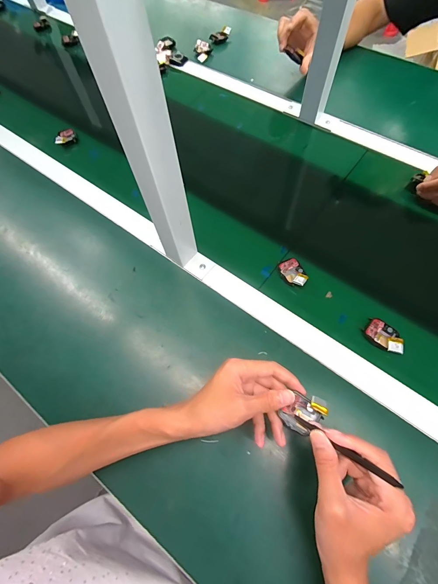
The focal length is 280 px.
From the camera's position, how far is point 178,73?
2.404 ft

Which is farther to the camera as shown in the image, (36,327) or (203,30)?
(203,30)

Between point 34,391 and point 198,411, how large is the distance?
0.905 feet

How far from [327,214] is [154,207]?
2.958 feet

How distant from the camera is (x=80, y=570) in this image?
0.274 metres

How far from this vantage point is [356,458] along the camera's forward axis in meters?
0.270

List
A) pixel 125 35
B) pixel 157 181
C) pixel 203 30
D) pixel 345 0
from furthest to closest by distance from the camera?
pixel 203 30
pixel 345 0
pixel 157 181
pixel 125 35

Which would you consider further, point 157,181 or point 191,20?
point 191,20

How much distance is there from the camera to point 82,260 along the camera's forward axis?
50.4 cm

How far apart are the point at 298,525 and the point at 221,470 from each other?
107mm

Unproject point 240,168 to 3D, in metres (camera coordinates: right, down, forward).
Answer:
(0.050, -0.285, 0.656)

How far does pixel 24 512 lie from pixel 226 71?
1.183 metres

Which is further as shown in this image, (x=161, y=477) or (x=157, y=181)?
(x=161, y=477)

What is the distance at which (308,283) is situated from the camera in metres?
0.462

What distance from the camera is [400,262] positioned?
0.851 metres

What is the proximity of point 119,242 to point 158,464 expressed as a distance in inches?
13.90

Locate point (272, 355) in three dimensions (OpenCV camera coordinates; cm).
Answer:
(7.9, 9.3, 41.6)

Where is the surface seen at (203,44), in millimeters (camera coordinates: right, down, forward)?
(-40, -631, 724)

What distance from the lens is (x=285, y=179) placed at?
0.726 meters

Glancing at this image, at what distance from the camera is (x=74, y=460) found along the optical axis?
12.82 inches

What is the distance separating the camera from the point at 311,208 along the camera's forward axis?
3.626ft

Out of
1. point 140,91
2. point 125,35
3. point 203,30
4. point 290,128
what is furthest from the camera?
point 203,30

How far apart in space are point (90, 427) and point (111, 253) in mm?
283
